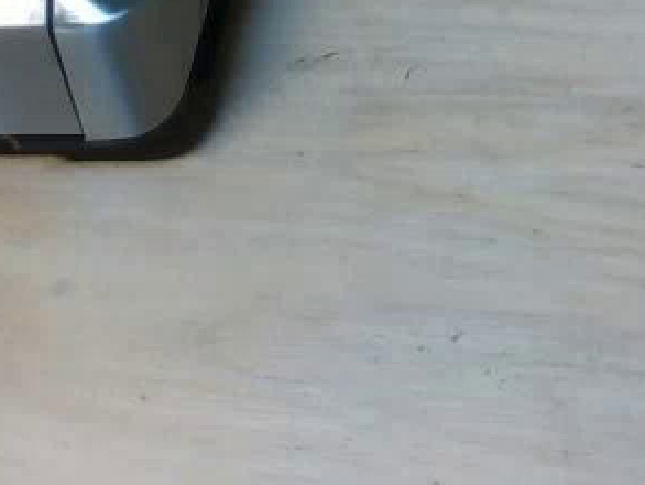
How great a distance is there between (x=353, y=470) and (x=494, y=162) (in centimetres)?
8.8

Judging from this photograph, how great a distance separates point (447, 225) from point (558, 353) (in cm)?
4.5

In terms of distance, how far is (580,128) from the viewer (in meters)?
0.340

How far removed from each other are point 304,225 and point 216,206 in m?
0.026

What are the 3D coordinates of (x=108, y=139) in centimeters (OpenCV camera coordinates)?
(-5.8, -2.8, 36.1)

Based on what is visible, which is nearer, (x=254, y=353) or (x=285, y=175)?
(x=254, y=353)

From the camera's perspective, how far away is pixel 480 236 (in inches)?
12.98

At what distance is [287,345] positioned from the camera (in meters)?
0.326

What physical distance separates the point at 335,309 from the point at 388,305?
0.013 meters

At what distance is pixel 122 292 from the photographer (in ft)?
1.136

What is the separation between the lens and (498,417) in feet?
0.997

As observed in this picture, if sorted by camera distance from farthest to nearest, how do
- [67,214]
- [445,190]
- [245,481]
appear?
1. [67,214]
2. [445,190]
3. [245,481]

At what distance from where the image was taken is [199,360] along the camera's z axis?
12.99 inches

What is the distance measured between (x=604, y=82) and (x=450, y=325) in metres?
0.079

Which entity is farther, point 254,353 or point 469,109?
point 469,109

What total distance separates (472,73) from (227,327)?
94 mm

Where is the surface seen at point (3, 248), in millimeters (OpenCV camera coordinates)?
(-86, 1, 363)

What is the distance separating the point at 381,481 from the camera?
302 mm

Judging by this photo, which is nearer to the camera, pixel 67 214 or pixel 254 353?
pixel 254 353

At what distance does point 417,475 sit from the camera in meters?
0.301

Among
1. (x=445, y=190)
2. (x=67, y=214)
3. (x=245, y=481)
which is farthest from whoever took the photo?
(x=67, y=214)

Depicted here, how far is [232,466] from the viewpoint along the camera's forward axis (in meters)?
0.313

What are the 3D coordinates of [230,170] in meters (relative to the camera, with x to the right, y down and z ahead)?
(-0.025, -0.019, 0.359)
